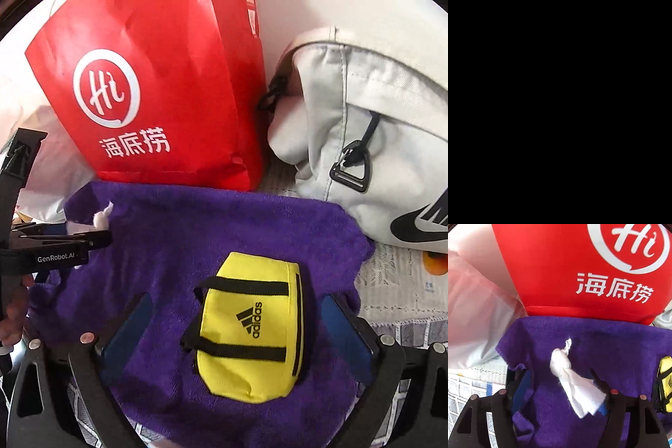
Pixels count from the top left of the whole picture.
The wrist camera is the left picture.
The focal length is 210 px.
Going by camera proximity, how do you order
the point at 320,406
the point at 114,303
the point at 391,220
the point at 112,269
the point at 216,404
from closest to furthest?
the point at 320,406
the point at 216,404
the point at 391,220
the point at 114,303
the point at 112,269

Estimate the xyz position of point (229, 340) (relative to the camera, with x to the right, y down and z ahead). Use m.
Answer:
(0.003, 0.079, 0.129)

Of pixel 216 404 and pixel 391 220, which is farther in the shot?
pixel 391 220

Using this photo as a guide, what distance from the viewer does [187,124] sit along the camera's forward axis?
0.520 feet

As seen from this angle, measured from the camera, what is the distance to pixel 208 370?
115 mm

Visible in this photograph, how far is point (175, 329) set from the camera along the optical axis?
0.526 feet

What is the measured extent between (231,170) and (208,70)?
0.307ft

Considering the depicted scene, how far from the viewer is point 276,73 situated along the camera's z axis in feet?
0.54

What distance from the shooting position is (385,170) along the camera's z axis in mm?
120

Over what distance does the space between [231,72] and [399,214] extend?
0.17 metres

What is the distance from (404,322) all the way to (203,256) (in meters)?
0.20

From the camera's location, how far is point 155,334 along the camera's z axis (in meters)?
0.16

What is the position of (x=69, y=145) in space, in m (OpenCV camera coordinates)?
(-0.236, -0.122, 0.244)

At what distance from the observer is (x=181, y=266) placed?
19.6 centimetres

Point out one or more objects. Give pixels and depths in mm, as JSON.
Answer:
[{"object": "small yellow pouch", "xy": [250, 327], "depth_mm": 133}, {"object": "purple towel", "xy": [198, 234], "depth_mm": 211}, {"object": "red bag", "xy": [164, 97], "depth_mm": 140}, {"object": "pale grey bag", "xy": [388, 114], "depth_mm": 96}]

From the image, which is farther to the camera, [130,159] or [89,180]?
[89,180]

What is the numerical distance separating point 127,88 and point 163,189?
0.12 metres

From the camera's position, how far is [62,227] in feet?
0.70
